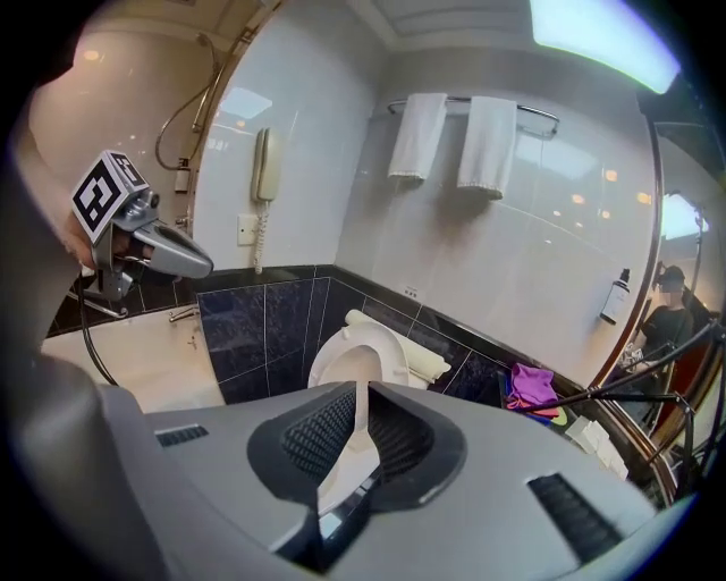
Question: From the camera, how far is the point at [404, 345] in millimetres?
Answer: Roughly 593 mm.

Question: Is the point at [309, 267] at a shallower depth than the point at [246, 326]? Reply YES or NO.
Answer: NO.

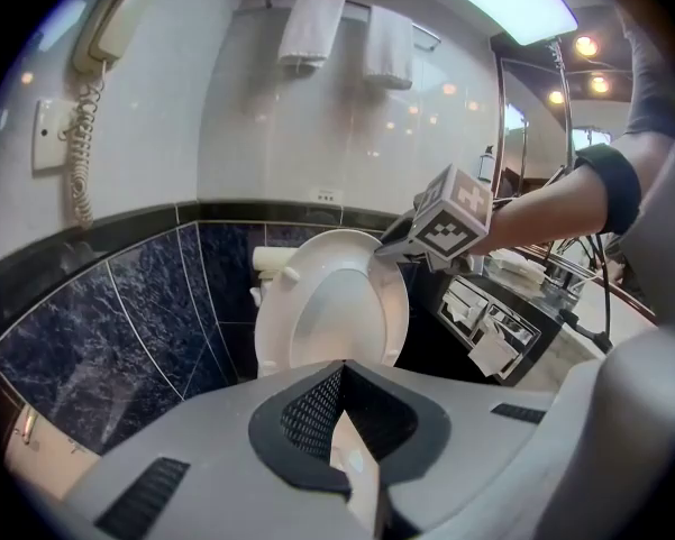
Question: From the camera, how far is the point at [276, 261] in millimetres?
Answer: Roughly 472 mm.

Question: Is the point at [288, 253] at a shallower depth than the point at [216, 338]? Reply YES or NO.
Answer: YES.

